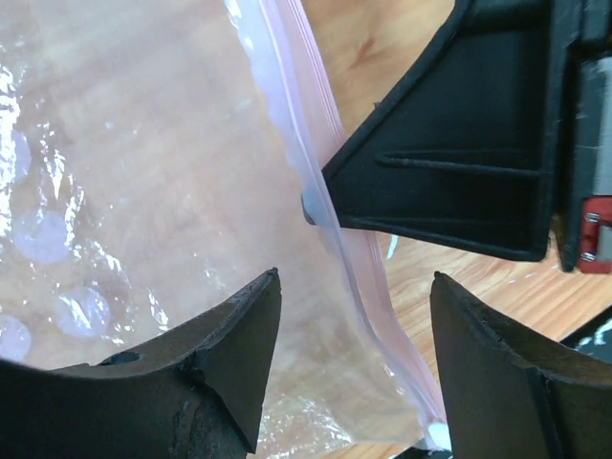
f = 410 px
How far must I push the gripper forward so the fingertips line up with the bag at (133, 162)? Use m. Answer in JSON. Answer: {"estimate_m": 0.084}
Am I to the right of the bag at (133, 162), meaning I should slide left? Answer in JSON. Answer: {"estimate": true}
